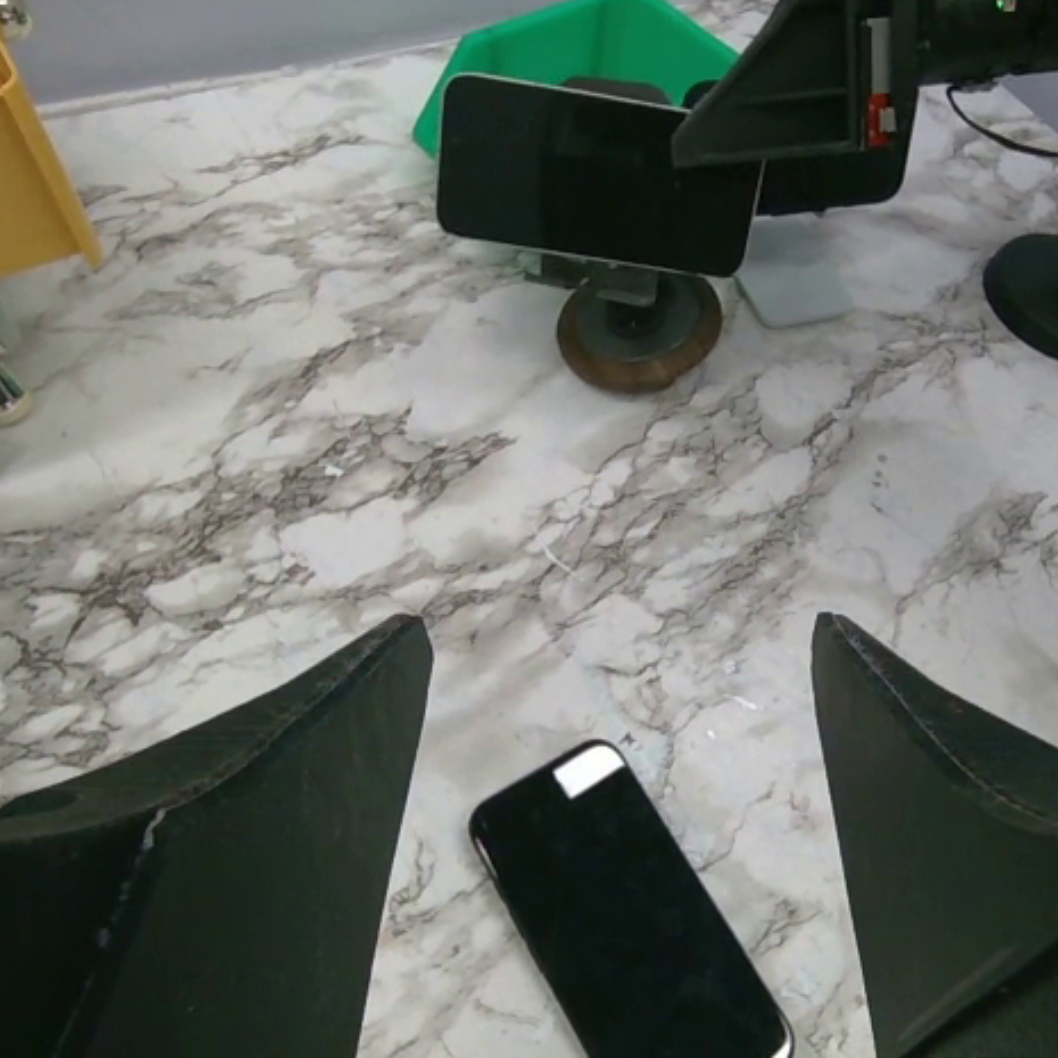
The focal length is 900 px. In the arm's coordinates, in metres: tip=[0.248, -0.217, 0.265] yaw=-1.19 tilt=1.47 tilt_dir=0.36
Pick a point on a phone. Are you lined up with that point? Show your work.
Phone: pixel (645, 965)
Going straight down, the gripper lands at: (527, 913)
Offset right in the picture ~ 0.046 m
Offset up in the picture ~ -0.017 m
Picture right, in the arm's axes = (cos(yaw), sin(yaw)) = (cos(-1.19), sin(-1.19)) = (0.372, -0.928)
Picture up, in the arm's axes = (-sin(yaw), cos(yaw)) = (0.928, 0.372)
Move = offset right * picture right + offset up * picture up = 0.046 * (0.372, -0.928) + (-0.017) * (0.928, 0.372) = (0.001, -0.049) m
Goal = tip + move = (0.248, -0.217) + (0.001, -0.049) = (0.249, -0.266) m
Distance to move = sqrt(0.001**2 + (-0.049)**2) = 0.049 m
Lined up (within 0.02 m)? 0.049 >= 0.02, so no
